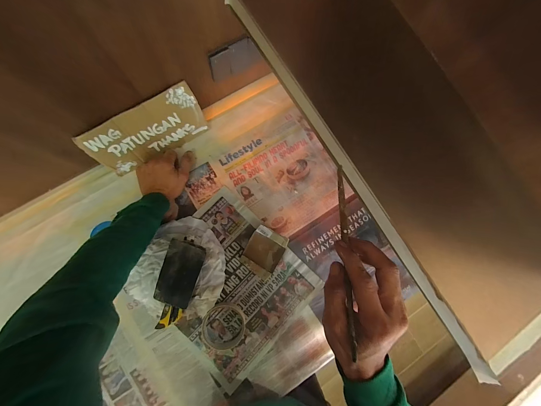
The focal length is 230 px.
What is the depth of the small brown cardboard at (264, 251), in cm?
50.7
